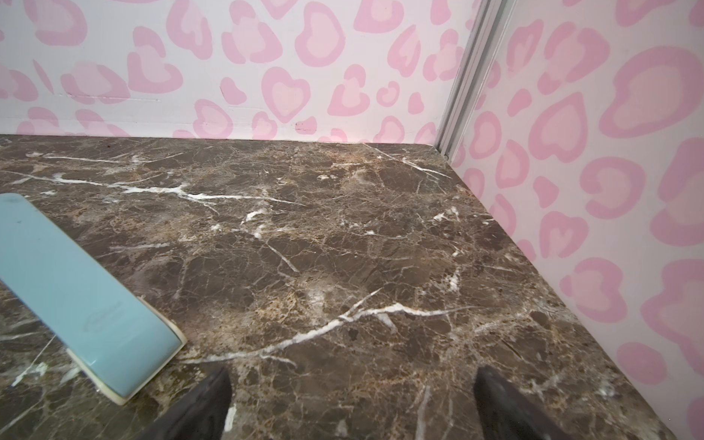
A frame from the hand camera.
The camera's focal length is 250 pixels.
The distance from the camera to the blue stapler at (83, 295) is 0.14 m.
The estimated depth of the point at (174, 317) from the camera is 0.18 m.
Between the point at (74, 409) and the point at (280, 272), the one more in the foreground is the point at (74, 409).
The point at (253, 320) is at a depth of 0.19 m.
In camera coordinates, the point at (260, 108) has a depth of 0.40 m.
In the depth comparison of the point at (476, 267) and the point at (499, 77), the closer one is the point at (476, 267).
